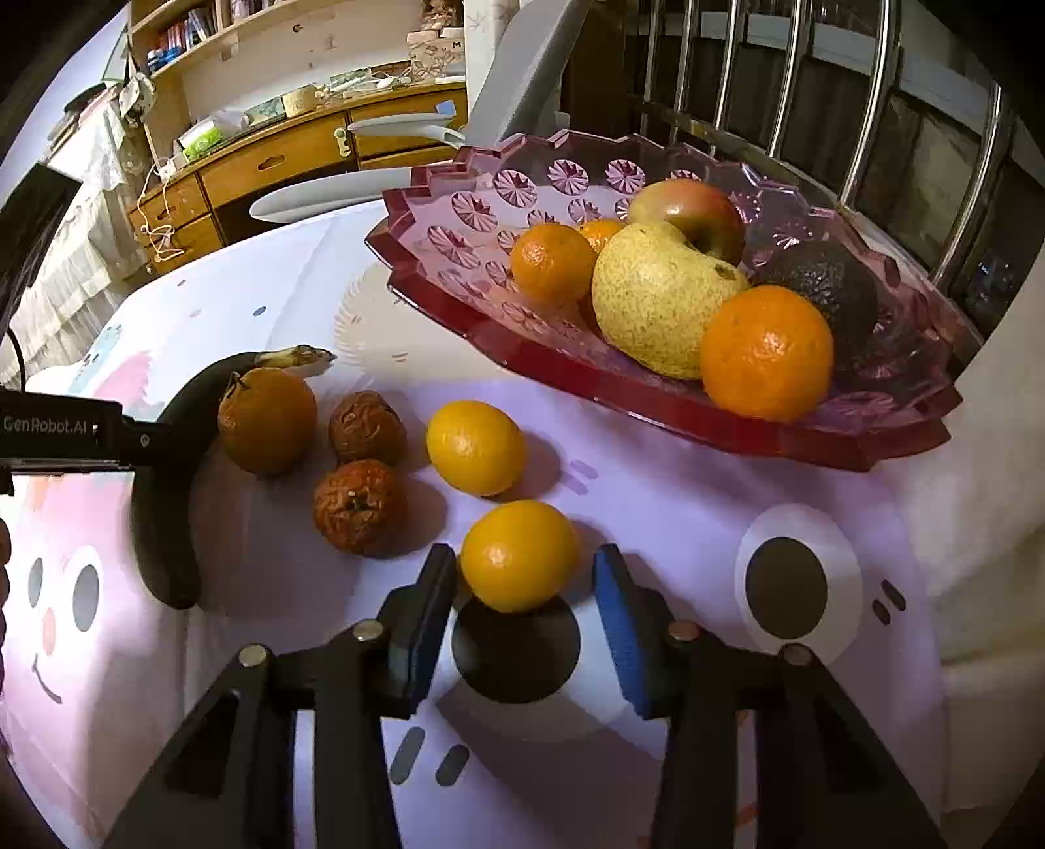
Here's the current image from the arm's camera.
Moving the fruit bowl at (448,234) over to the orange at (767,349) requires a horizontal shift in the frame to the right.
Against the fruit bowl at (448,234), in depth from the camera, the cartoon-printed cloth at (528,750) is closer.
Measured against the orange at (767,349), the yellow fruit at (520,552) falls to the left in the image.
